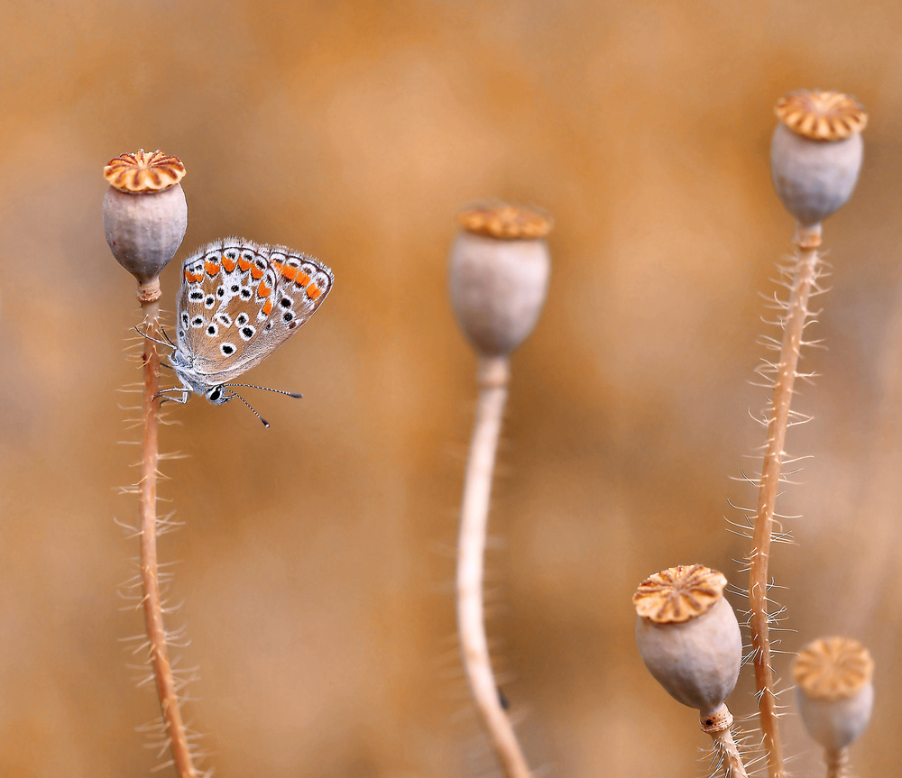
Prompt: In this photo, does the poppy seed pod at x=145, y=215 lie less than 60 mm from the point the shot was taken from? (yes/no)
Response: No.

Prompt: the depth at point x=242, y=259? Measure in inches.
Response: 5.6 in.

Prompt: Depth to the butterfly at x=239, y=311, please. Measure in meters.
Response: 0.145 m.

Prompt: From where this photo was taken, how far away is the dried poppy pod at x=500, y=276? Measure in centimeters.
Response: 12.2 cm.

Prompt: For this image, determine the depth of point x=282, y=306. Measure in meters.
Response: 0.144 m.

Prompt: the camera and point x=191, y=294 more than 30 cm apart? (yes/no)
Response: No.

